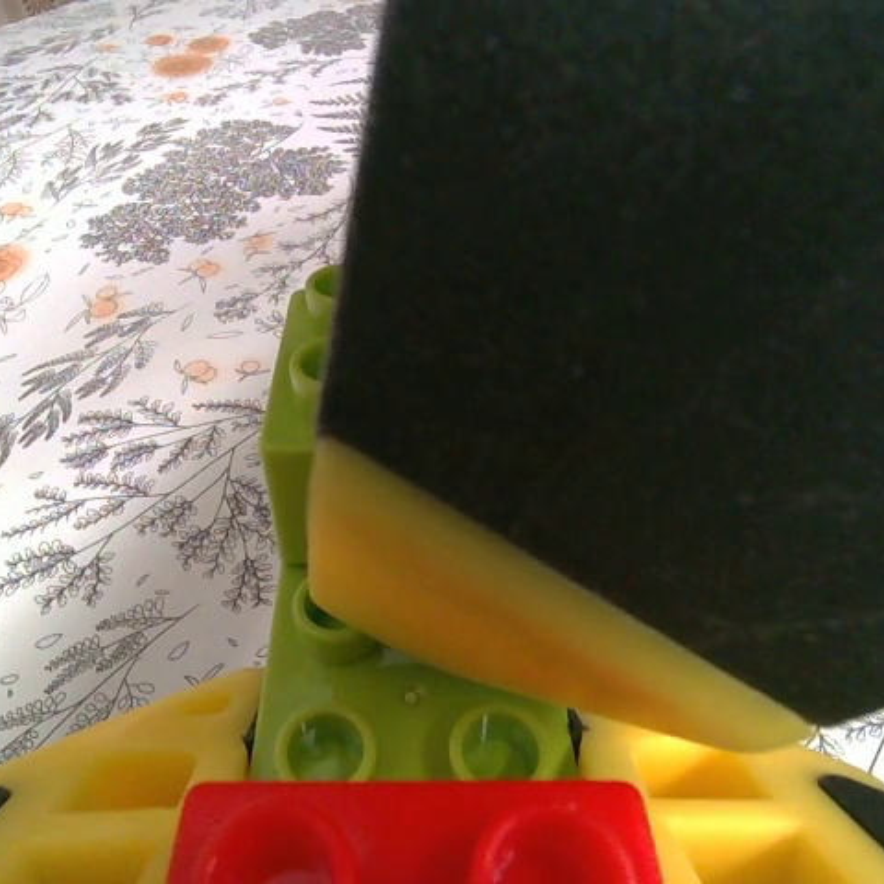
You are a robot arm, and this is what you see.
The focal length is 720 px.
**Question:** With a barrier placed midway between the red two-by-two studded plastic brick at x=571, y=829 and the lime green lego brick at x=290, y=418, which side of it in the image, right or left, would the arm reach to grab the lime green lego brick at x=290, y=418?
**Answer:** left

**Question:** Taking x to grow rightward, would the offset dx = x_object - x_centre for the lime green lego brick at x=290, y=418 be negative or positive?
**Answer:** negative

